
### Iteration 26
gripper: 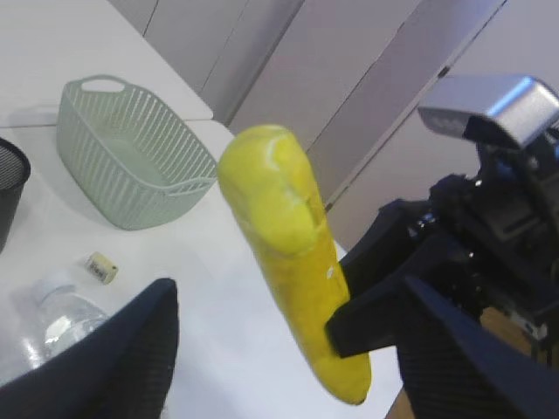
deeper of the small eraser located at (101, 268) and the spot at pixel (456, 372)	The small eraser located at (101, 268)
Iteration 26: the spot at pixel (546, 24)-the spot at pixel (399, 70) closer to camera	The spot at pixel (546, 24)
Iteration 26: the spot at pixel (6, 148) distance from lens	41 centimeters

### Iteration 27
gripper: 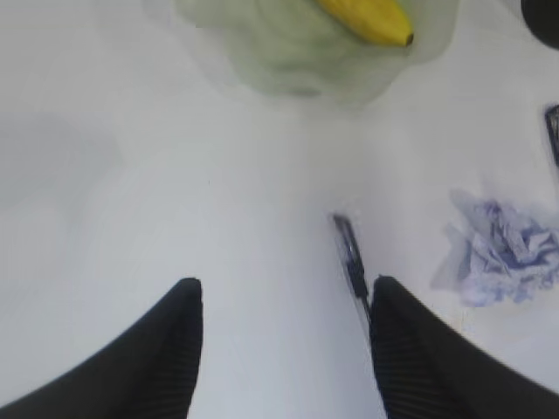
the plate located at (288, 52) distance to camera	35 centimeters

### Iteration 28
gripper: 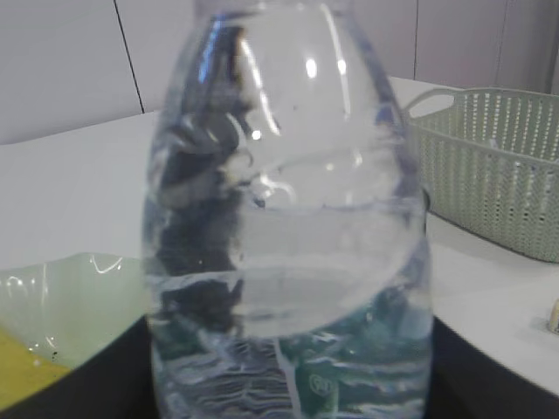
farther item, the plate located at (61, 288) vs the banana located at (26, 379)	The plate
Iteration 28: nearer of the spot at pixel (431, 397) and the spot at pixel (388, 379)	The spot at pixel (431, 397)
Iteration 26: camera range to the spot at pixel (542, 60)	145 centimeters

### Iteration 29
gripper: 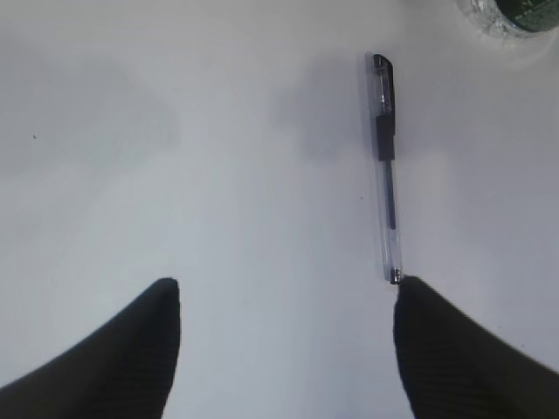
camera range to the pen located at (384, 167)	29 centimeters
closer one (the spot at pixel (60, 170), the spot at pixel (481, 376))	The spot at pixel (481, 376)
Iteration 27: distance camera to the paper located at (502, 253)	33 centimeters
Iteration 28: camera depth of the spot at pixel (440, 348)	8 centimeters
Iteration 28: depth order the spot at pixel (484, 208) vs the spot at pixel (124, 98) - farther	The spot at pixel (124, 98)
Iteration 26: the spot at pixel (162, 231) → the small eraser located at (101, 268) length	12 centimeters
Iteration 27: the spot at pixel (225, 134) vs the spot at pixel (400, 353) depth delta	25 centimeters
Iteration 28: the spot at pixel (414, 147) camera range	41 centimeters
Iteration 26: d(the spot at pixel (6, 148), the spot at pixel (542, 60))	160 centimeters
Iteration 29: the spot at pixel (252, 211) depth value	28 centimeters
